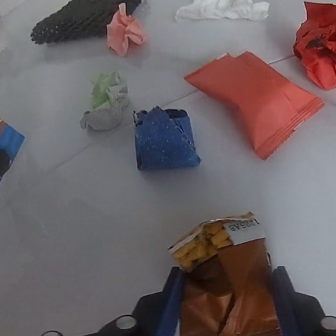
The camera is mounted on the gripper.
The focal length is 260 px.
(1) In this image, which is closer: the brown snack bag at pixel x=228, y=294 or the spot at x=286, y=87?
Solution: The brown snack bag at pixel x=228, y=294.
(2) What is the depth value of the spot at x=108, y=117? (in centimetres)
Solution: About 17.2 cm.
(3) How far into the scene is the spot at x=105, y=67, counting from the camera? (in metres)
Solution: About 0.223 m.
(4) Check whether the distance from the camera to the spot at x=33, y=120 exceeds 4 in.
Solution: Yes.
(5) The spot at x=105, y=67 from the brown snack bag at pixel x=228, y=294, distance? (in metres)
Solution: About 0.209 m.
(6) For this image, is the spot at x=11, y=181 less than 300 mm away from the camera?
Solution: Yes.
